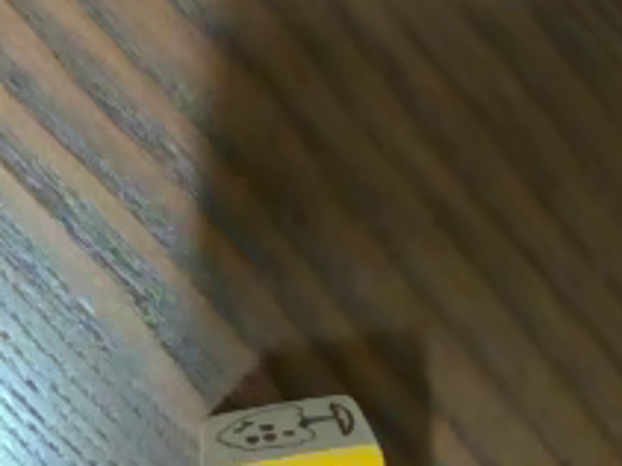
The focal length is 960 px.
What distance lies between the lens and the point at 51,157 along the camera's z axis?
170 millimetres

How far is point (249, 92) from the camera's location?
173 millimetres

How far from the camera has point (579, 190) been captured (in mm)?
182

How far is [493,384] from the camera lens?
18.4cm

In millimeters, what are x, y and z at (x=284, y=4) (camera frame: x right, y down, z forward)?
(-5, -39, 172)

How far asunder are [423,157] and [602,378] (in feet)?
0.184

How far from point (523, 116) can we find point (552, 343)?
0.043m

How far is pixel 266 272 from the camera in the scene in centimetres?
17.6

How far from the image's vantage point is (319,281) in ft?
0.584

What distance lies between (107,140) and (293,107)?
3.3 cm

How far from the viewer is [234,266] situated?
6.92 inches

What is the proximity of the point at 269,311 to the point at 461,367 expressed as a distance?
3.8 centimetres

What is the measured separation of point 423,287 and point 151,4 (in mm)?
70

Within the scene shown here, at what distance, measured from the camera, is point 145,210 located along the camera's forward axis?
173 millimetres

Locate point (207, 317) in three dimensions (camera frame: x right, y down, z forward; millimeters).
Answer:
(-19, 16, 176)

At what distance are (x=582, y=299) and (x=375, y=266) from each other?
40 millimetres

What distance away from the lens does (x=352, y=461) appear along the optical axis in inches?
5.95

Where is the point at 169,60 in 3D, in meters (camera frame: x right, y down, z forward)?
(-0.025, -0.030, 0.171)
